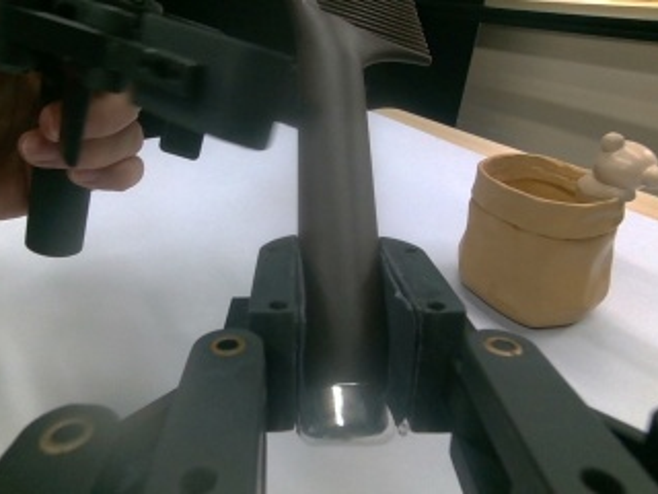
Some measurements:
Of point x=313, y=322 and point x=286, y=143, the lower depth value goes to point x=313, y=322.
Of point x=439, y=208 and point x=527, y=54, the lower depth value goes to point x=439, y=208.
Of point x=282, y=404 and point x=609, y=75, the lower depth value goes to point x=282, y=404.
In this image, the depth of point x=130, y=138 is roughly 17.8cm.
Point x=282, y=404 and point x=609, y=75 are 158.5cm apart.
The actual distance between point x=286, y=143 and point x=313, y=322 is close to 46.8cm.
